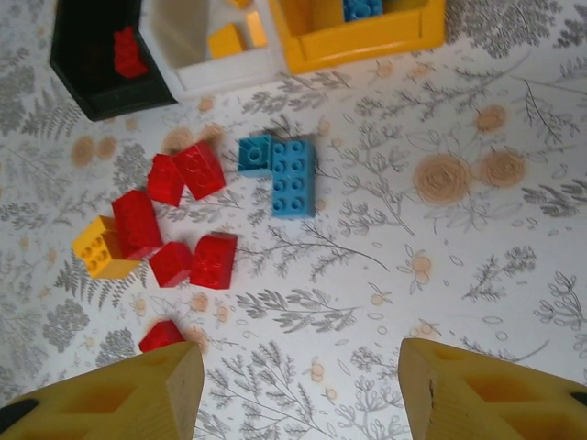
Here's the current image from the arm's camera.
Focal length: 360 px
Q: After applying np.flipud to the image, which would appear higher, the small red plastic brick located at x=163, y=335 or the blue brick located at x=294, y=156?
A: the small red plastic brick
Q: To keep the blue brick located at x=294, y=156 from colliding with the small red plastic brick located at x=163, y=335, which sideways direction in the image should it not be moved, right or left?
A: left
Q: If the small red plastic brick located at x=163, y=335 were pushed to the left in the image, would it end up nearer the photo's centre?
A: no
